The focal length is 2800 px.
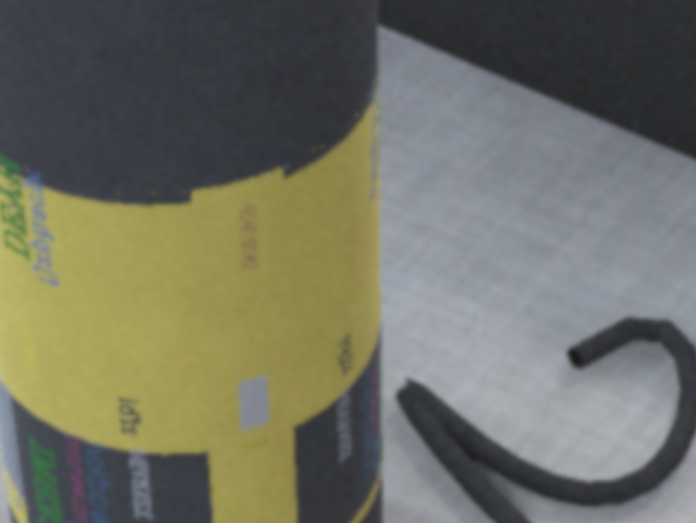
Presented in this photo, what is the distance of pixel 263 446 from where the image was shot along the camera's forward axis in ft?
1.949

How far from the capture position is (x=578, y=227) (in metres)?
0.778

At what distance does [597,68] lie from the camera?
804mm

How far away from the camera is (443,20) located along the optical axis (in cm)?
83.3

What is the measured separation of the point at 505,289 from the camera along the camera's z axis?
75.8cm

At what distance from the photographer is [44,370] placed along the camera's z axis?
0.587 m

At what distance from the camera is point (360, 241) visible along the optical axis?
1.919 ft
